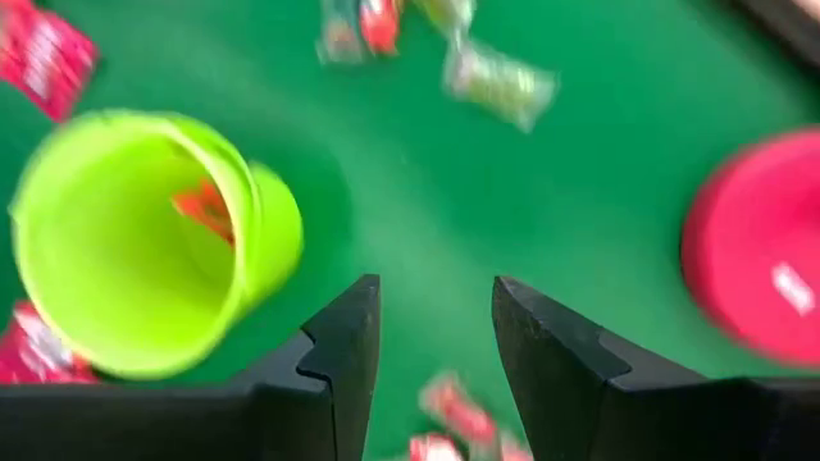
Identify whether the end effector should move up or down in the wrist image to point at the red packet at x=46, y=51.
Answer: Up
From the tips of the fingers, how far forward along the approach axis is the red packet at x=46, y=51 in centimetres?
Answer: Approximately 29.8 centimetres
Is the red packet at x=46, y=51 sitting left or right of the fingertips?
Answer: Left
